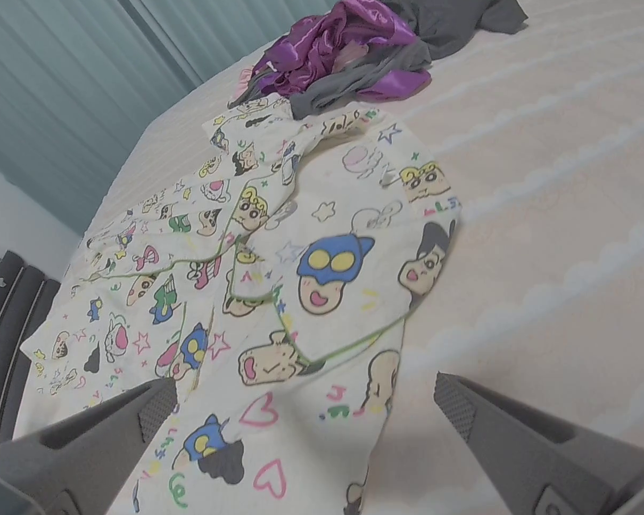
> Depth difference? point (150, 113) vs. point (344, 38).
105.0 centimeters
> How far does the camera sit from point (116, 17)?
87.8 centimeters
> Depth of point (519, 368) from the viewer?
11.8 centimeters
